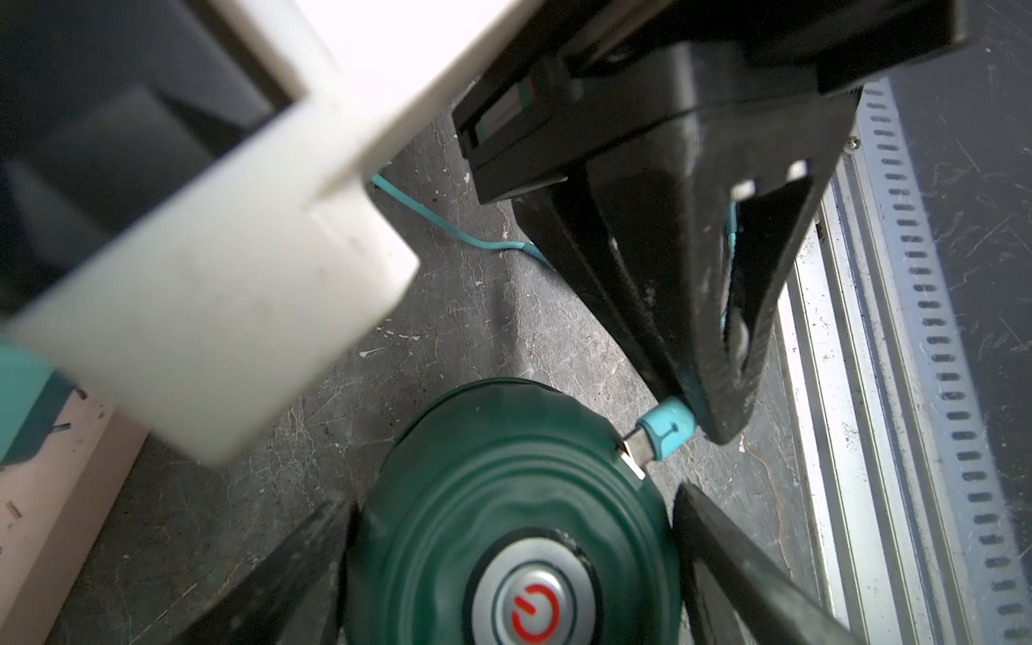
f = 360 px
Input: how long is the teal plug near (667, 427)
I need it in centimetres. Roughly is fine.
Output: I'd guess 2 centimetres.
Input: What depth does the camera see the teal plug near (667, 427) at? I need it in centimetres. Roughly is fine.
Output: Somewhere near 9 centimetres.
